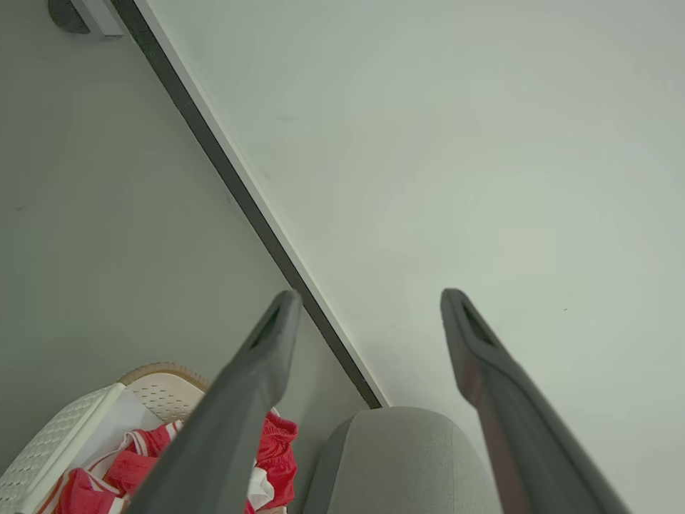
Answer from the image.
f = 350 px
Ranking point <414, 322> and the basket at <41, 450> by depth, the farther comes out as point <414, 322>.
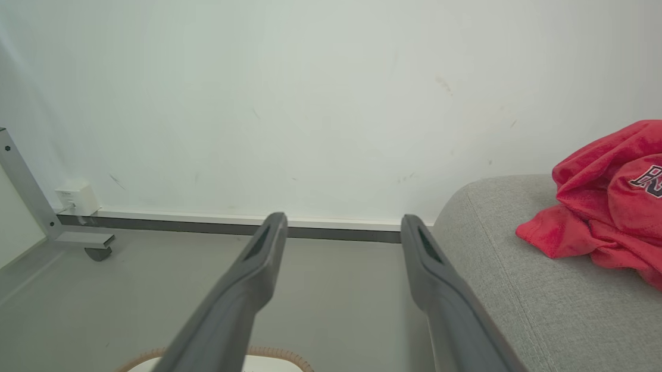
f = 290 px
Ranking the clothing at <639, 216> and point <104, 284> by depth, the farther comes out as point <104, 284>.
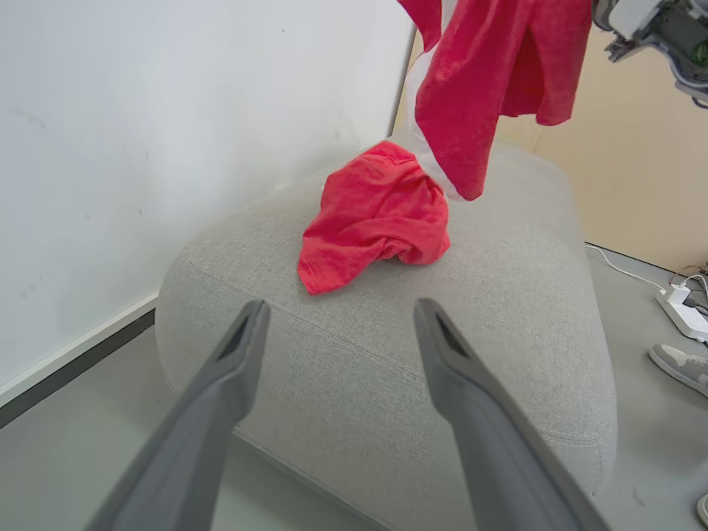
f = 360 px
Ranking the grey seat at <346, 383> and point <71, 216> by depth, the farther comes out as point <71, 216>.
